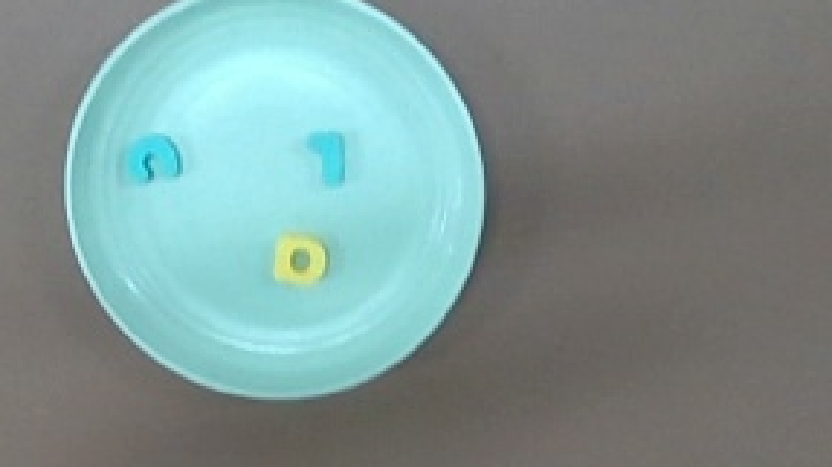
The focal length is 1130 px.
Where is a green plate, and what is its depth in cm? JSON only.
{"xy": [239, 317], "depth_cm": 56.1}
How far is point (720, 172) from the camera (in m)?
0.544
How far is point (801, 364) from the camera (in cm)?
56.9
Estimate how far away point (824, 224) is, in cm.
54.9
